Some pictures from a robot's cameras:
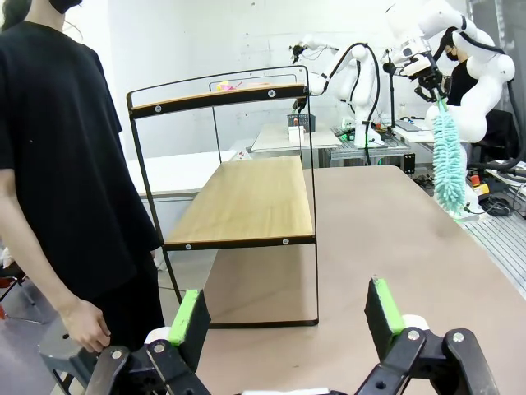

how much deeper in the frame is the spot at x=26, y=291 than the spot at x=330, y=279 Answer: Approx. 1254 mm.
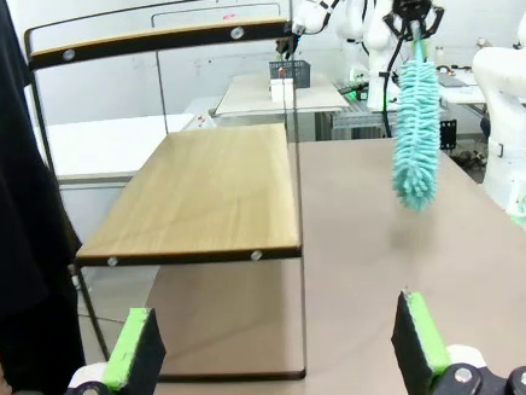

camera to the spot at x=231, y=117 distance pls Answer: Approx. 1987 mm.
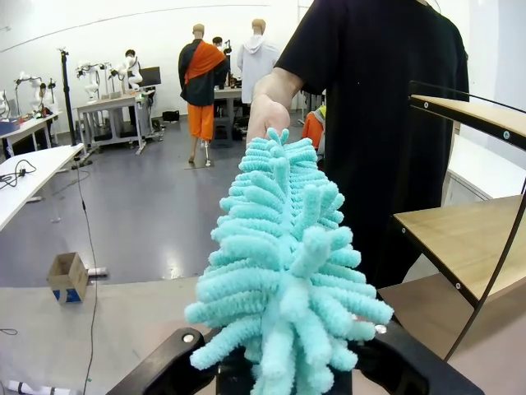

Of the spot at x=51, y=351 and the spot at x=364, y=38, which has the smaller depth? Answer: The spot at x=364, y=38.
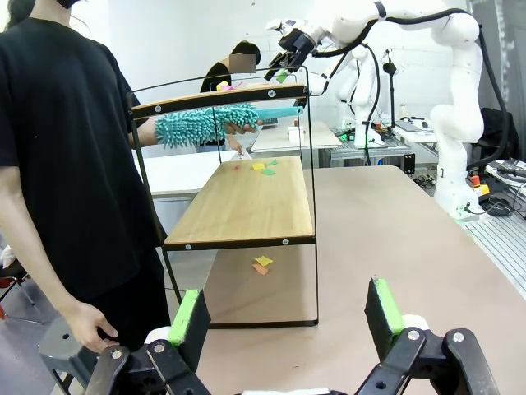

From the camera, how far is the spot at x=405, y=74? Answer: Approx. 3212 mm.
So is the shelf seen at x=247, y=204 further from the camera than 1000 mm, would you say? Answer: Nope.
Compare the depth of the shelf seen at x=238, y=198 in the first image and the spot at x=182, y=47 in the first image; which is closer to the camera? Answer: The shelf seen at x=238, y=198 in the first image.
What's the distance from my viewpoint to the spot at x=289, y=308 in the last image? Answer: Approx. 467 mm.
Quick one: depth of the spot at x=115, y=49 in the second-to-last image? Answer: Approx. 4401 mm.
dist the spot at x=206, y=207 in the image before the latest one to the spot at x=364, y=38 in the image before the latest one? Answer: Approx. 2251 mm.
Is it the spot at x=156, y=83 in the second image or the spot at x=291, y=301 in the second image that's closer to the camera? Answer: The spot at x=291, y=301 in the second image.
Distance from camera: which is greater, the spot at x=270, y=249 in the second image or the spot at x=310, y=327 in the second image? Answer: The spot at x=310, y=327 in the second image.
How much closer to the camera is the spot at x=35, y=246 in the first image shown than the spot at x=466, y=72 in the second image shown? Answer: 2079 mm.
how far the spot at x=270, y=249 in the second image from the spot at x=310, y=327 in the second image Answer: Approx. 184 mm.
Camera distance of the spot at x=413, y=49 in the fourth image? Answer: Approx. 3086 mm.
